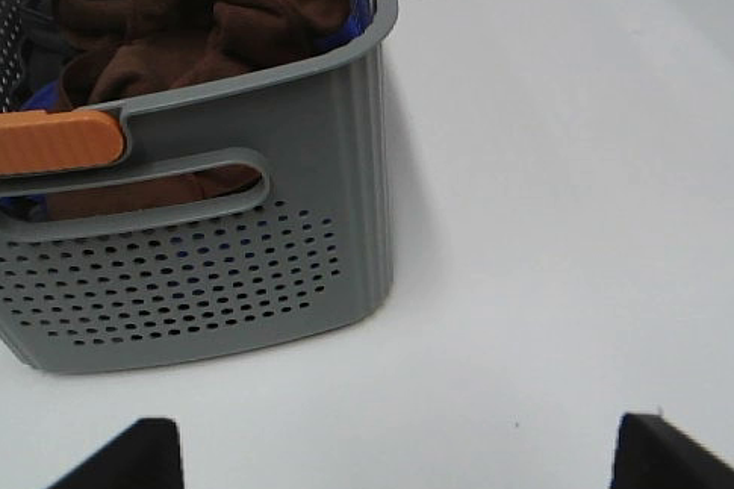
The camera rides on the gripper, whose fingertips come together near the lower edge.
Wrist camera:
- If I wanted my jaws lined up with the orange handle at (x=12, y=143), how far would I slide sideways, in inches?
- For the orange handle at (x=12, y=143): 5.6in left.
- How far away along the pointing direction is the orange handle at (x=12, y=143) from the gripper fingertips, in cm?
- About 18.4cm.
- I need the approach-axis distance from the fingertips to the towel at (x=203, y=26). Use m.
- Around 0.379m to go.
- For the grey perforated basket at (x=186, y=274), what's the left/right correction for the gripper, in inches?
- About 3.9in left, I think.
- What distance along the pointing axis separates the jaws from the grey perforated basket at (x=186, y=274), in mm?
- About 246mm along the axis.
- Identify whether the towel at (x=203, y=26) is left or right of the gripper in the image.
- Left, as far as I can tell.
